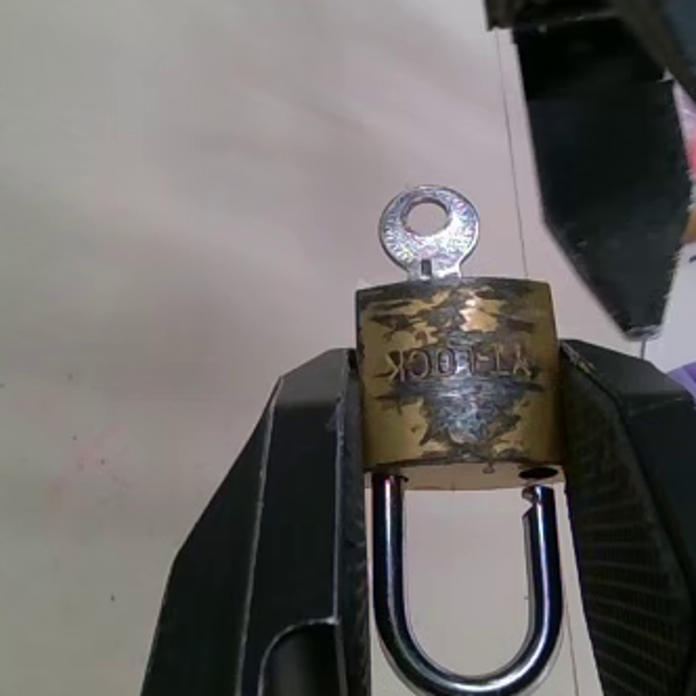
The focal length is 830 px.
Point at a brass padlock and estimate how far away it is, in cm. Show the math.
Position in the image: (458, 353)
Opposite edges: (359, 341), (554, 334)
Size in pixels = √((554 − 359)² + (341 − 334)²) = 195 px
Real size ≈ 2.3 cm
Depth = focal length × real size / size in pixels = 830 × 2.3 / 195 = 9.8 cm
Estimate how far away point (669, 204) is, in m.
0.134
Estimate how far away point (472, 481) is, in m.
0.097
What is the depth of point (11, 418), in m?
0.189
